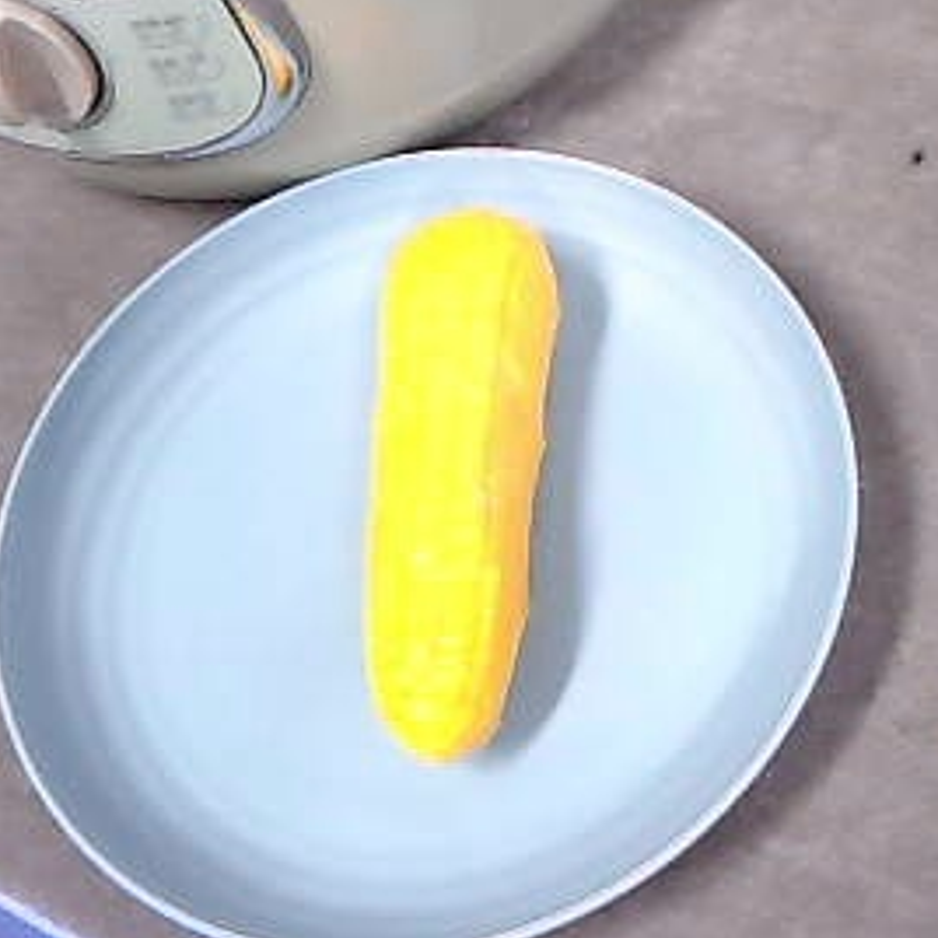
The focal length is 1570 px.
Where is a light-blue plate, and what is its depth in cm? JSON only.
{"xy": [187, 505], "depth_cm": 39.8}
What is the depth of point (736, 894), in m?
0.321
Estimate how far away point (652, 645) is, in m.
0.347
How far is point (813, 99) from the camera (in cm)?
42.0
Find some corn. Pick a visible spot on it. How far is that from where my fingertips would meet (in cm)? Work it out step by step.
Where the fingertips would meet: at (443, 684), depth ≈ 13.4 cm
Corn: at (467, 323), depth ≈ 36.3 cm
Ahead = object depth - fingertip depth = 36.3 - 13.4 = 22.9 cm
Right of the fingertips ≈ 0.5 cm
Down from the fingertips ≈ -3.9 cm
Distance = sqrt(ahead^2 + right^2 + down^2) = sqrt(22.9^2 + 0.5^2 + (-3.9)^2) = 23.2 cm
